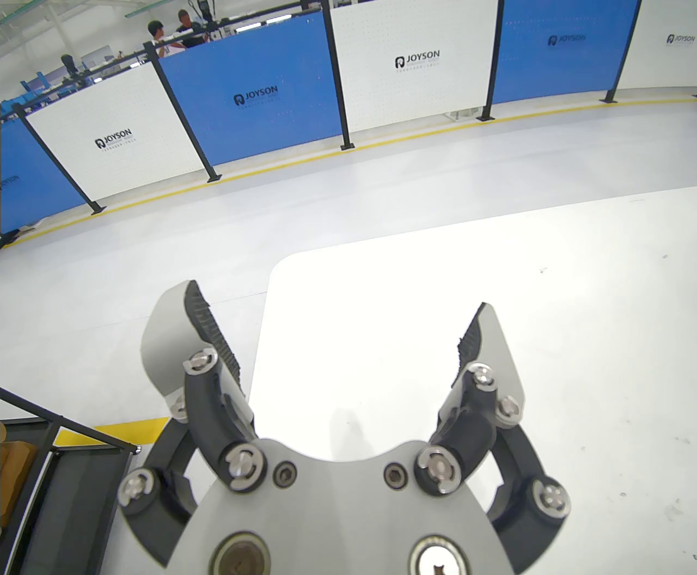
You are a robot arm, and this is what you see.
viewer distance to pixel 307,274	0.41 metres
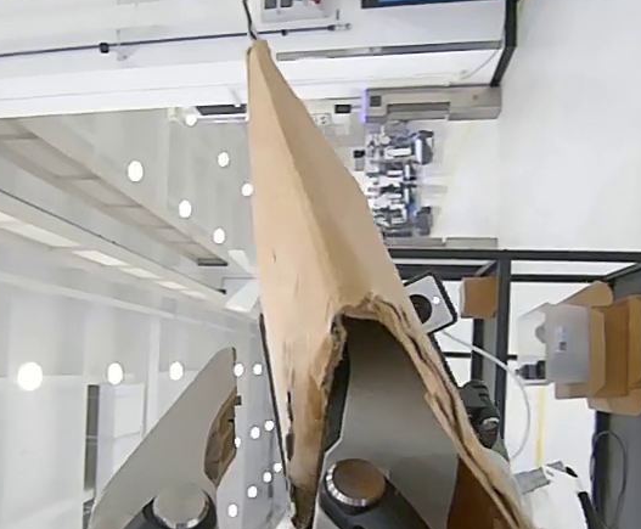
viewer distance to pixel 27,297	4.13 metres
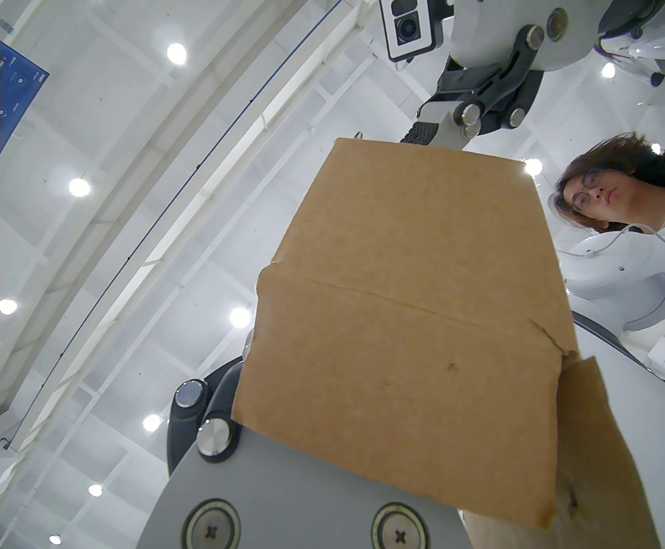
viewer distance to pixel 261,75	2.89 metres
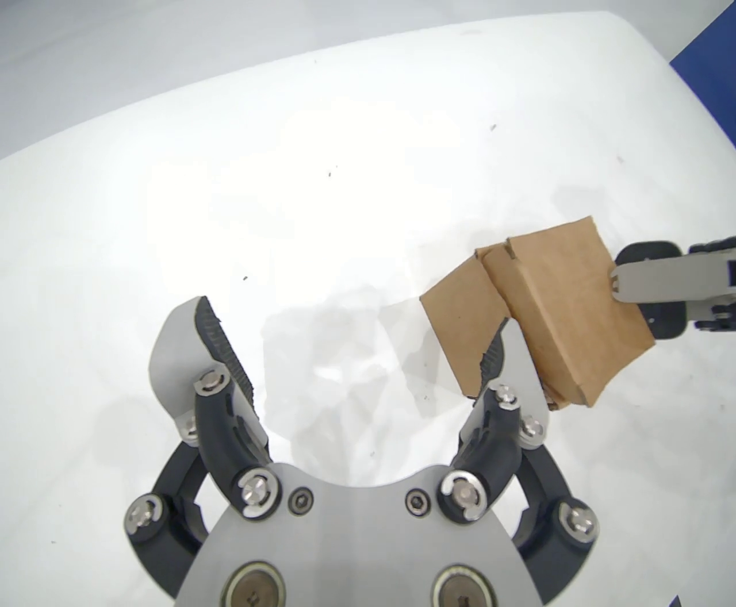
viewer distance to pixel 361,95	0.25 metres
